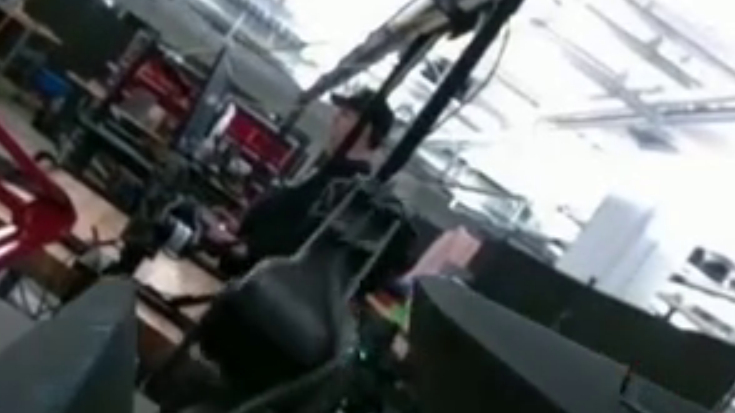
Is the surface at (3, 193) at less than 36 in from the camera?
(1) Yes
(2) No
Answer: (1)
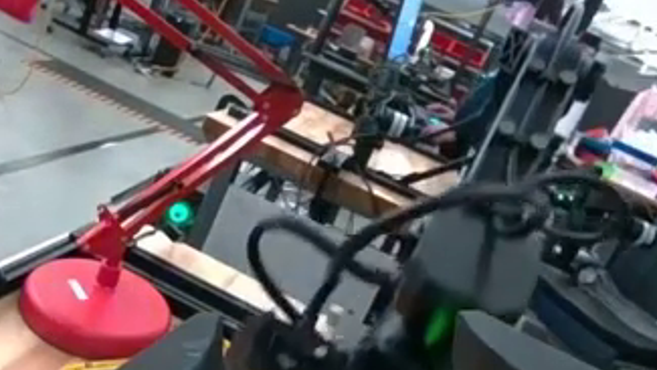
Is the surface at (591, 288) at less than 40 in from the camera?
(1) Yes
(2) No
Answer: (2)
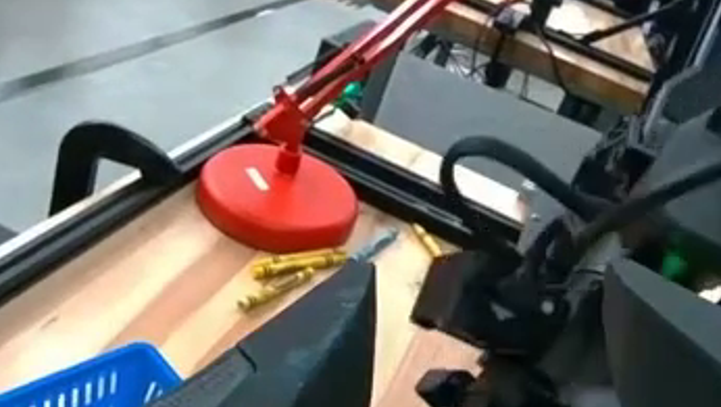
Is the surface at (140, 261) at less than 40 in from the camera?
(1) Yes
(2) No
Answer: (1)
